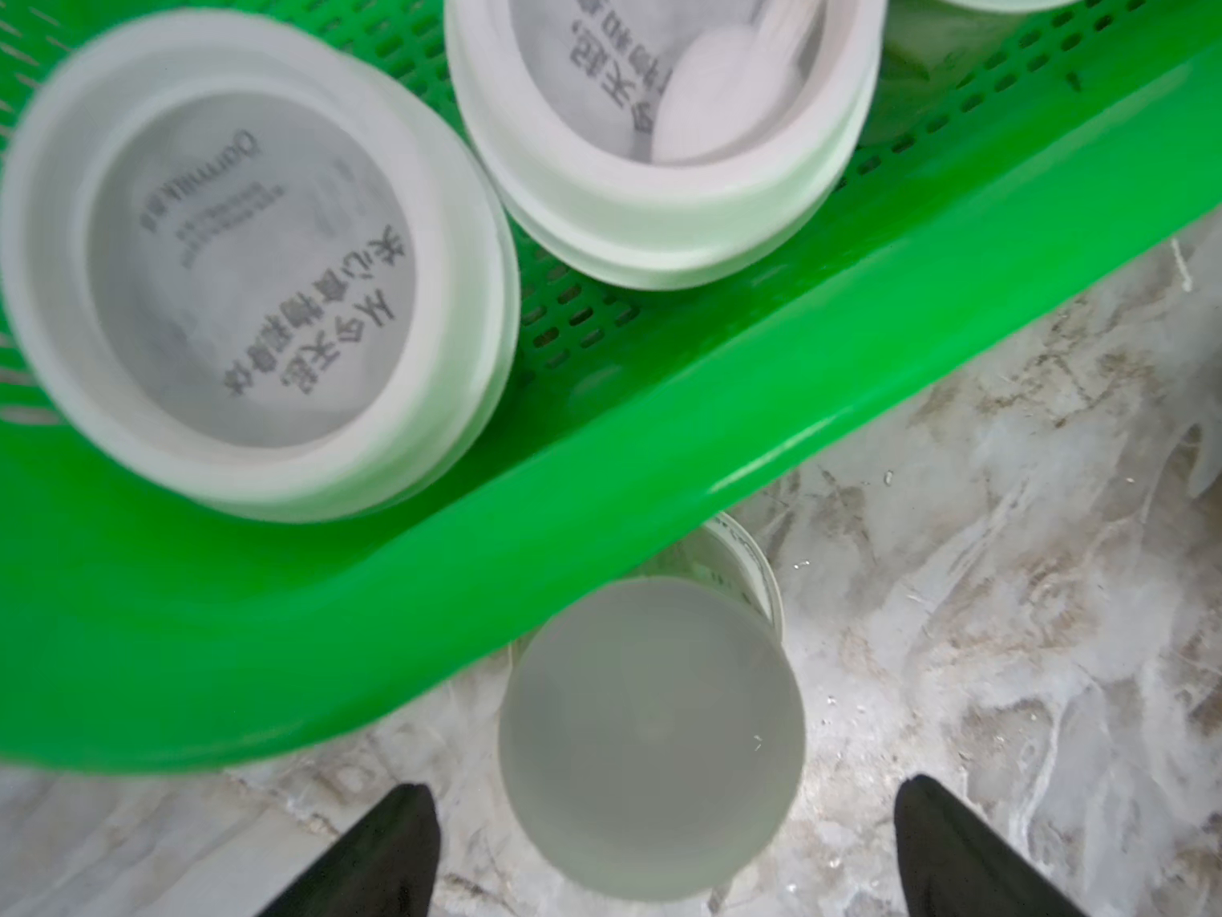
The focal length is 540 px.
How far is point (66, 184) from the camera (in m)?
0.077
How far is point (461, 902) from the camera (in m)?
0.162
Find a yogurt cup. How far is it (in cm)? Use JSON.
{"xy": [259, 269], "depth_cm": 8.5}
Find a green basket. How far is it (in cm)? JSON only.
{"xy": [125, 630], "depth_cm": 7.3}
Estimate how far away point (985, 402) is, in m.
0.166
